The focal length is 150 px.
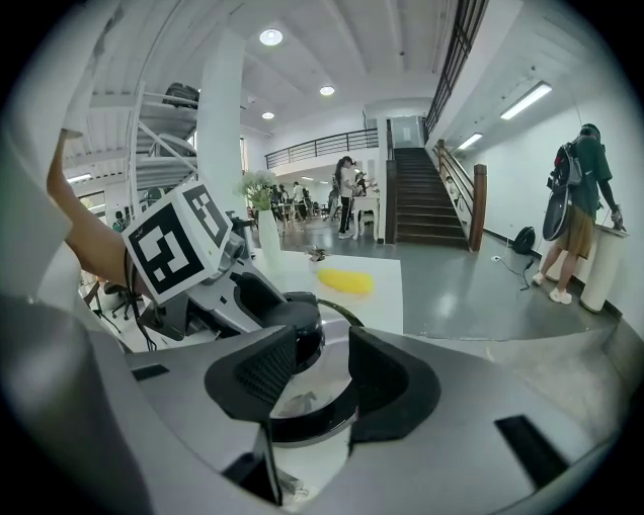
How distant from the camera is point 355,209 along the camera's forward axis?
2.614 meters

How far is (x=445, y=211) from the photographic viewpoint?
7.782 ft

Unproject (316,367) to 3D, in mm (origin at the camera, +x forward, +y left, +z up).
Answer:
(204, 9, -166)

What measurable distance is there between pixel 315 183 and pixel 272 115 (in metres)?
3.942

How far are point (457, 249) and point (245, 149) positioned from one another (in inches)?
326.87

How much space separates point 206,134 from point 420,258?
97.20 inches

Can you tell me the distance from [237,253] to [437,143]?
525.0 centimetres

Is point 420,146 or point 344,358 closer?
point 344,358

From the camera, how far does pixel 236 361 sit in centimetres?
6.2

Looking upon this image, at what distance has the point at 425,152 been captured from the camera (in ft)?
13.580

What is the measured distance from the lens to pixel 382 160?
1.983 m

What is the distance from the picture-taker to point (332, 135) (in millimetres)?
5642

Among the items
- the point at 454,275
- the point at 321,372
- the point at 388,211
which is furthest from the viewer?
the point at 388,211

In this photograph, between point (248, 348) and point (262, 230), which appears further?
point (262, 230)

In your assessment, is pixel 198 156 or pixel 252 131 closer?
pixel 198 156

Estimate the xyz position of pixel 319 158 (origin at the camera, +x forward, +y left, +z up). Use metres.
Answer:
(6.112, 0.117, 4.432)

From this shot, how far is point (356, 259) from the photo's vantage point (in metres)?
0.590

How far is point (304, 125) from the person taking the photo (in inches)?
226.29

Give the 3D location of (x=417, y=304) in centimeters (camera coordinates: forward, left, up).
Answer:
(109.9, -77.2, -38.2)

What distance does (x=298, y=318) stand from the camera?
17.9 centimetres

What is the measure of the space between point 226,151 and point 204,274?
3.923 feet

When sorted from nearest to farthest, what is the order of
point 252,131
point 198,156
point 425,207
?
1. point 198,156
2. point 425,207
3. point 252,131

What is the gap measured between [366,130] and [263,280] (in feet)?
24.520
